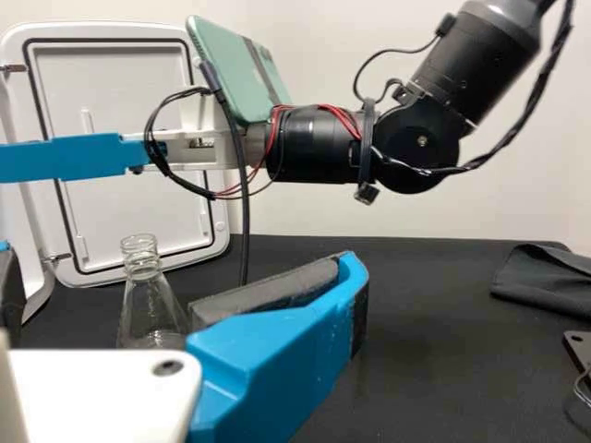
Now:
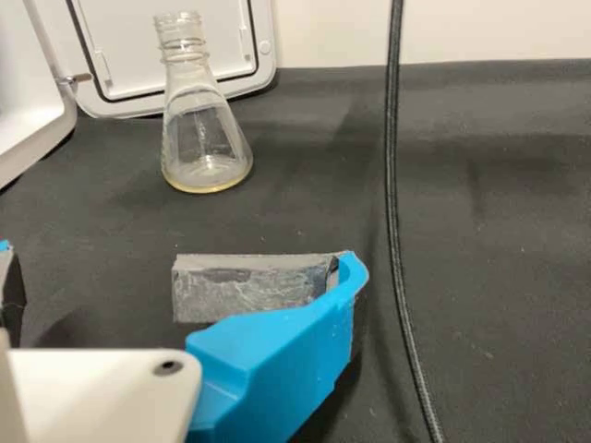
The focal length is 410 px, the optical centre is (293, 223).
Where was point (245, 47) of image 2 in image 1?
[203, 226]
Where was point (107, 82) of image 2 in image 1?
[84, 259]
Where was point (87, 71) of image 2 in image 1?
[68, 251]
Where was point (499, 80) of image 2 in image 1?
[402, 257]
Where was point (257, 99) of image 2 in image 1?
[213, 263]
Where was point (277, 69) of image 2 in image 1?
[234, 235]
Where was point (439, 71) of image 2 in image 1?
[360, 245]
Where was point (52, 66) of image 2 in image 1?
[39, 249]
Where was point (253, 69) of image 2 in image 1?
[210, 242]
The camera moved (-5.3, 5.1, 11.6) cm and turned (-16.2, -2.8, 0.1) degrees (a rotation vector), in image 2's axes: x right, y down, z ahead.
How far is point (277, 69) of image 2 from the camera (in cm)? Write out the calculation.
Match in image 1: (234, 235)
Lens distortion: small
Without the rotation = (234, 235) rotated by (16.2, 2.8, -0.1) degrees = (253, 117)
Shift in y = 117 - 69 = 48 px
Pixels from centre = 117 - 223 = -106 px
Depth = (focal length × move down - pixels from centre × move ahead) / shift = (410 × 5.1 - (-106) × 11.6) / 48 = (2091 - (-1229.6)) / 48 = 3320.6 / 48 = 69.2 cm
